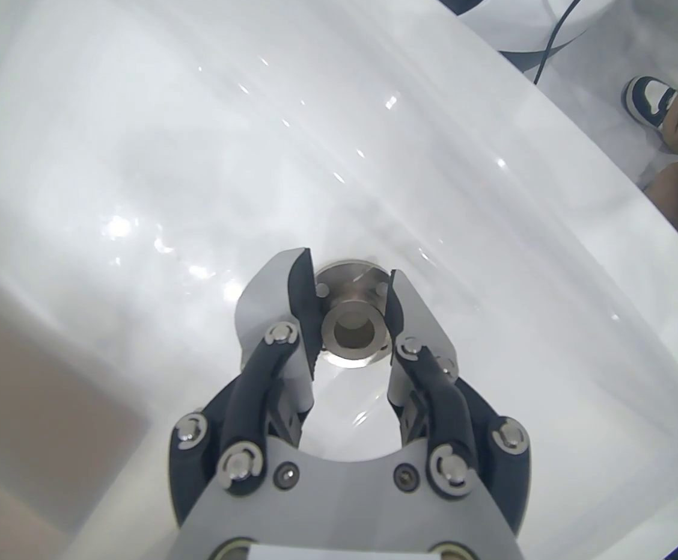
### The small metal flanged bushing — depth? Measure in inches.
5.4 in

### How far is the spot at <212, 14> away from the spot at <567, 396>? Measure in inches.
10.7 in

